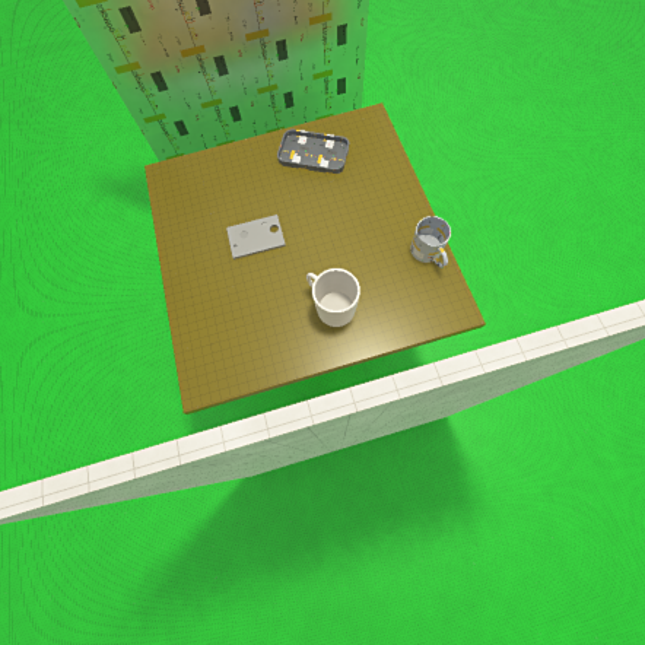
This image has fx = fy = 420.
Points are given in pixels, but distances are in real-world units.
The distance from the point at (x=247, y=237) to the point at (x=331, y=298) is 10.7 inches.
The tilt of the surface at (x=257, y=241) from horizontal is 0°.
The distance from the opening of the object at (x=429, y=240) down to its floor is 3.1 inches.
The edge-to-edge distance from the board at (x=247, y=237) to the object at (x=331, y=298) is 5.4 inches.
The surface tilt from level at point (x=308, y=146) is 0°.
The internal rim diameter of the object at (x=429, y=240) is 2.9 inches.
